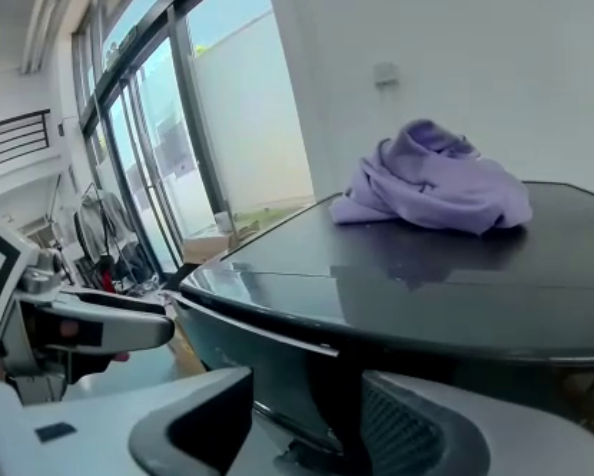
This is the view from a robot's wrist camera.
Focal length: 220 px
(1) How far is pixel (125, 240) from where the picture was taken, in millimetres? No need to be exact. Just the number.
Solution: 2300
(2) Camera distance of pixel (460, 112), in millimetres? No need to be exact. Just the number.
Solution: 599
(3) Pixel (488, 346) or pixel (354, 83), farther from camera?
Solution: pixel (354, 83)
